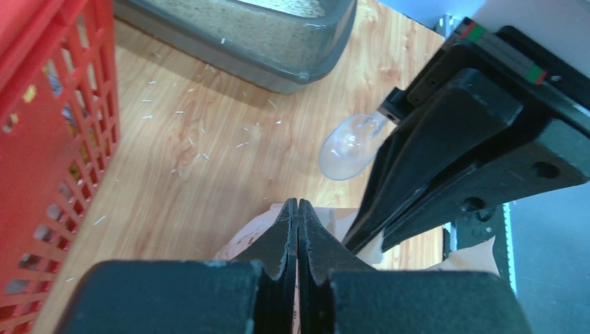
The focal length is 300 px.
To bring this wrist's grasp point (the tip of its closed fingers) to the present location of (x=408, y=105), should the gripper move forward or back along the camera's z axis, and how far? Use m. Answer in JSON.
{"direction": "forward", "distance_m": 0.028}

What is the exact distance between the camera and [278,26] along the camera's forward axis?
12.15 inches

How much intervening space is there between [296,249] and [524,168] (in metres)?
0.085

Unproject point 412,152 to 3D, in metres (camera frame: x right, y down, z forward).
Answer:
(0.048, -0.007, 0.129)

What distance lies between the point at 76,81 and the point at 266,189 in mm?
223

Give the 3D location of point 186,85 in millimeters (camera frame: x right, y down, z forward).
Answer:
(-139, -103, 366)

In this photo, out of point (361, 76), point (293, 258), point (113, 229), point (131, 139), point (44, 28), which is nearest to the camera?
point (293, 258)

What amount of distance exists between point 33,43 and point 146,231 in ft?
0.766

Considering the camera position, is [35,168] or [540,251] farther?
[540,251]

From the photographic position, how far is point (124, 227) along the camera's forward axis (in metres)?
0.292

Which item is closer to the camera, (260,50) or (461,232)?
(260,50)

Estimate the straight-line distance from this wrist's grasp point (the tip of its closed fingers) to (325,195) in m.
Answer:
0.235

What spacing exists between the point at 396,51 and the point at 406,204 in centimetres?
46.1

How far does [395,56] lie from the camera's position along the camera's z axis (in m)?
0.523

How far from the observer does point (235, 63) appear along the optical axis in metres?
0.357

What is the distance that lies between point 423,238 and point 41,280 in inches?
16.10

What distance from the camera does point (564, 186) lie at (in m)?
0.101

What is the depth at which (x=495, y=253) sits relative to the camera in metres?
0.442

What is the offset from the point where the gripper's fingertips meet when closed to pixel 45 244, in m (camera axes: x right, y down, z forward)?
(-0.171, 0.033, 0.051)

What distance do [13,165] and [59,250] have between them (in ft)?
0.443

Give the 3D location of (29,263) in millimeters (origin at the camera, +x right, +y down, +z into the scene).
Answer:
(-176, 61, 193)

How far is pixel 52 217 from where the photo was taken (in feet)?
0.669

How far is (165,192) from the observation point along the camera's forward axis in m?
0.317

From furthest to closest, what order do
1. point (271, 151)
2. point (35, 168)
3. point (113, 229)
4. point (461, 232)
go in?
point (461, 232)
point (271, 151)
point (113, 229)
point (35, 168)

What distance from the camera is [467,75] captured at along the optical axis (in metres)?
0.099

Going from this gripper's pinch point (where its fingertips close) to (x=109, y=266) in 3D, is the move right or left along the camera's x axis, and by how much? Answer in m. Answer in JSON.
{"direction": "left", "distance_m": 0.021}

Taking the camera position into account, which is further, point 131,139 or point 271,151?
point 271,151
